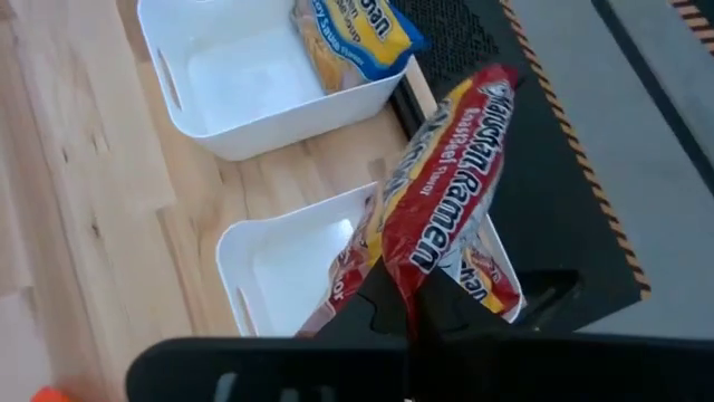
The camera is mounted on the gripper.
**Question:** I want to know how far the dark red noodle packet near (x=447, y=191) is from pixel (x=339, y=140).
**Answer:** around 27.4 cm

**Question:** I want to know how far pixel (x=637, y=254) is from pixel (x=129, y=104).
**Answer:** around 155.6 cm

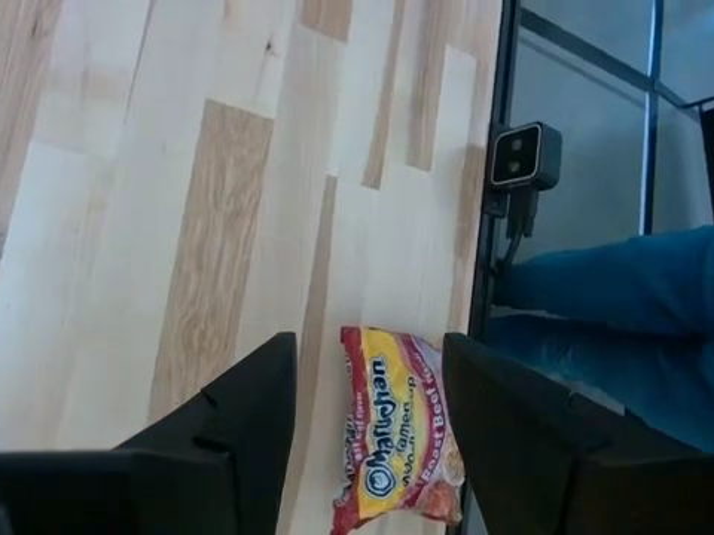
**Question:** I want to know how far pixel (x=461, y=498) is from the dark red-and-yellow packet near (x=396, y=431).
**Answer:** around 12.4 cm

**Question:** I want to know how far pixel (x=241, y=94) is from pixel (x=341, y=275).
**Answer:** around 13.9 cm

